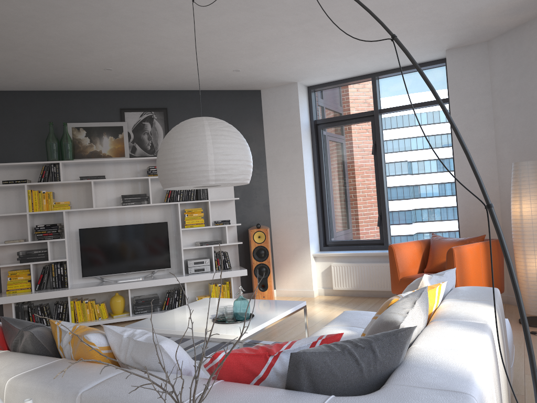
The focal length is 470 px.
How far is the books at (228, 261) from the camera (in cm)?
637.0
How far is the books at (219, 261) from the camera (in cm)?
631.1
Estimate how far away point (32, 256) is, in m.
5.65
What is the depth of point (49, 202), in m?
5.76
